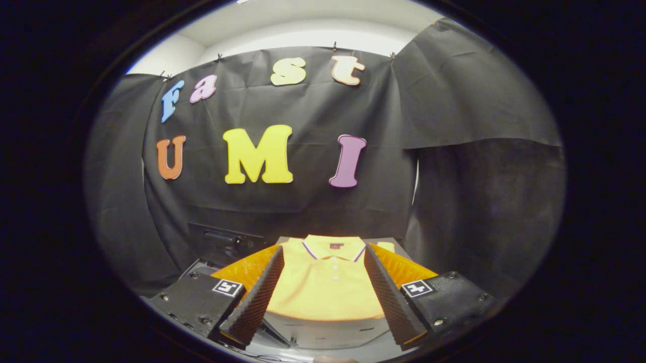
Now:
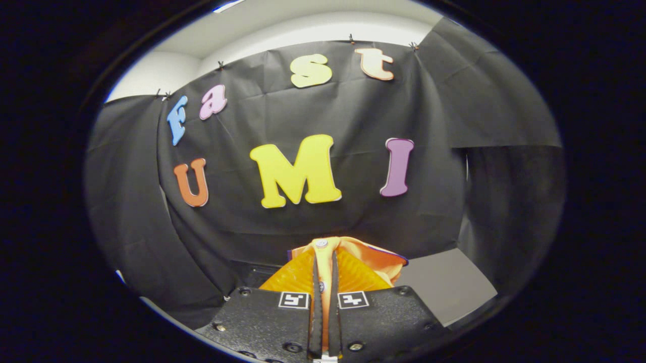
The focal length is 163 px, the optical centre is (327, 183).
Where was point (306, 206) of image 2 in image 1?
[262, 186]
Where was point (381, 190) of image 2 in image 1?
[330, 180]
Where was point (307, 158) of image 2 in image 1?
[268, 143]
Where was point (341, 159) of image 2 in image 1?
[296, 147]
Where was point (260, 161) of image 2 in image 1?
[230, 141]
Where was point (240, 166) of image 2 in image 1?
[213, 145]
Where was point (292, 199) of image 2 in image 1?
[251, 177]
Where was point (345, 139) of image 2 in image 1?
[303, 131]
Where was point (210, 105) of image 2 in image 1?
[200, 91]
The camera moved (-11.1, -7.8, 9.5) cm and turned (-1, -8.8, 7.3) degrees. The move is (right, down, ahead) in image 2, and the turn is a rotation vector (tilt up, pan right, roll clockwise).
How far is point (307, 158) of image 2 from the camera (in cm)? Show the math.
In image 1: (268, 143)
Lens distortion: too large to triangulate
Depth by eye ≈ 64.7 cm
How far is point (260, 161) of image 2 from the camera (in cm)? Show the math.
In image 1: (230, 141)
Lens distortion: too large to triangulate
Depth by eye ≈ 65.5 cm
